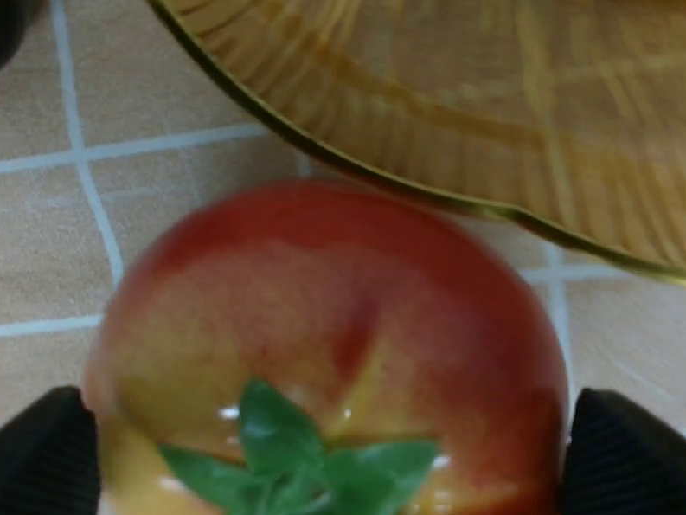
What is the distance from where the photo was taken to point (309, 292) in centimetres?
10.5

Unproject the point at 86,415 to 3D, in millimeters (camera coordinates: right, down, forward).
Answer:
(-37, 23, 112)

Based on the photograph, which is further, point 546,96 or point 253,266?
point 546,96

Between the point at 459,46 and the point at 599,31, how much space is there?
27 millimetres

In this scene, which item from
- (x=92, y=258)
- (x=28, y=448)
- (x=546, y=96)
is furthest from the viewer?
(x=92, y=258)

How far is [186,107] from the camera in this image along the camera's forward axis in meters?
0.166

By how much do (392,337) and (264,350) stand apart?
0.056ft

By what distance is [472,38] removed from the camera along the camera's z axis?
0.502 ft

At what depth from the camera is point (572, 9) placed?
0.152 m

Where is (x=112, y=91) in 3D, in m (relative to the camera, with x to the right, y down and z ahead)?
(-0.050, -0.036, 0.167)

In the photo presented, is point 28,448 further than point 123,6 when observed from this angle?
No

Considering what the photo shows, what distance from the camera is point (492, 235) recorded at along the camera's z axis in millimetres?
166

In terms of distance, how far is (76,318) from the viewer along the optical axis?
0.178 m

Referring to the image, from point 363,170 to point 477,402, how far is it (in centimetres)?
4.2

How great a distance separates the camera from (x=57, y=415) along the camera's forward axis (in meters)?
0.103

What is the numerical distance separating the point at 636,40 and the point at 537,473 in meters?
0.087

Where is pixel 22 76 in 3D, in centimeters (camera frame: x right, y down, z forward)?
(-7.0, -3.9, 16.8)

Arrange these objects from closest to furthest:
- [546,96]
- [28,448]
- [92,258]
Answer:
1. [28,448]
2. [546,96]
3. [92,258]

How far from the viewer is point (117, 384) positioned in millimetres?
109

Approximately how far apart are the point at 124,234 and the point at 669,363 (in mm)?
120

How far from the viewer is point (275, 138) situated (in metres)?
0.165
